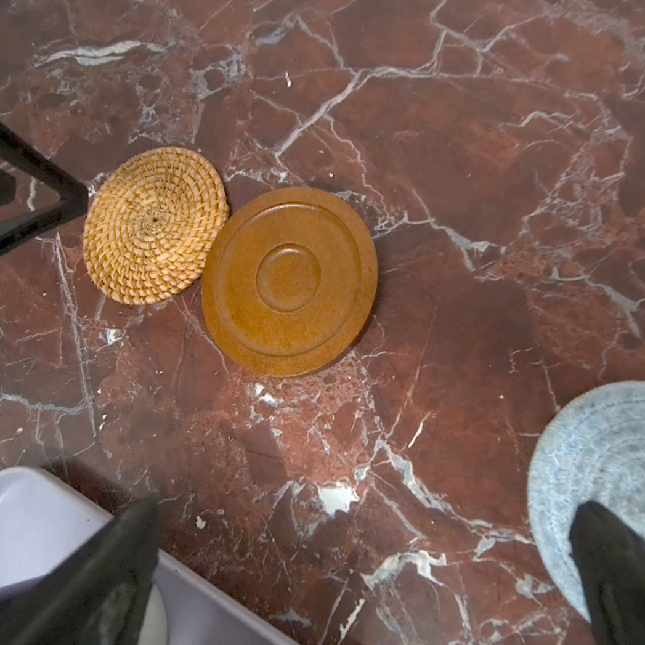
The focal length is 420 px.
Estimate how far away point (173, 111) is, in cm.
31.2
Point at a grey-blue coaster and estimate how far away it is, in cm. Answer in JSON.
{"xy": [644, 449], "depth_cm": 19.5}
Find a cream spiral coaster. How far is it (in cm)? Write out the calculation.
Pixel: (159, 207)
Endpoints: (118, 300), (187, 150)
Span in the image = √((187 - 118)² + (300 - 150)²) = 165 px
Real span ≈ 10.6 cm
Distance = focal length × real span / span in the image = 420 × 10.6 / 165 = 27.0 cm
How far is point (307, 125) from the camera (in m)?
0.29
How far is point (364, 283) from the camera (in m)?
0.24
